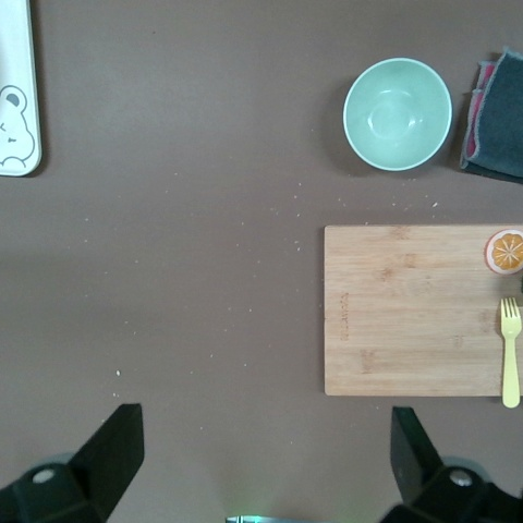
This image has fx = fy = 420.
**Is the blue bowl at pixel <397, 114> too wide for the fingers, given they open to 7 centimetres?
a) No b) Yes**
b

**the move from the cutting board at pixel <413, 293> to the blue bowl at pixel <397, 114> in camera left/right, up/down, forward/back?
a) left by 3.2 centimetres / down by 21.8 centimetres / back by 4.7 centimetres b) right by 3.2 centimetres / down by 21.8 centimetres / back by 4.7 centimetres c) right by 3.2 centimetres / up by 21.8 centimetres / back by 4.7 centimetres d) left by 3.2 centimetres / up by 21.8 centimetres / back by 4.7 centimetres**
d

